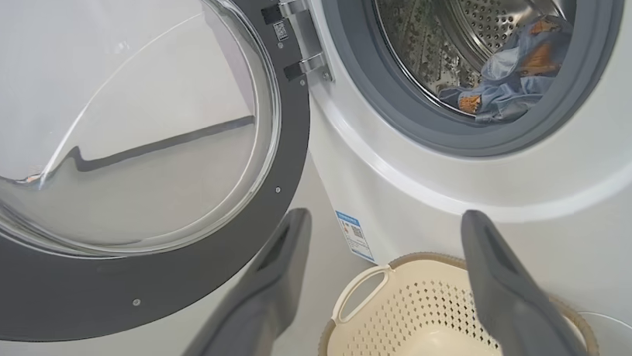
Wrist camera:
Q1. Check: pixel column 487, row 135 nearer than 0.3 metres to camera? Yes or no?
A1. no

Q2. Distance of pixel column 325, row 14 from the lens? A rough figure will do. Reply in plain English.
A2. Looks like 0.50 metres.

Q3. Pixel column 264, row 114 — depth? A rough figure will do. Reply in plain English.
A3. Roughly 0.52 metres.

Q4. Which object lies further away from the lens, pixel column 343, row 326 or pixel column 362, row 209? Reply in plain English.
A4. Pixel column 362, row 209, I'd say.

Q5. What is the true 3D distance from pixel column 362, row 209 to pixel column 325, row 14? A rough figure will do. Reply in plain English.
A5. That's roughly 0.31 metres.

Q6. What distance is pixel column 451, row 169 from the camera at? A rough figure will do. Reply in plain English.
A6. Estimated at 0.47 metres.

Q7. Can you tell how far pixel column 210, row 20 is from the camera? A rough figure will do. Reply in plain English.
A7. It's roughly 0.47 metres from the lens.

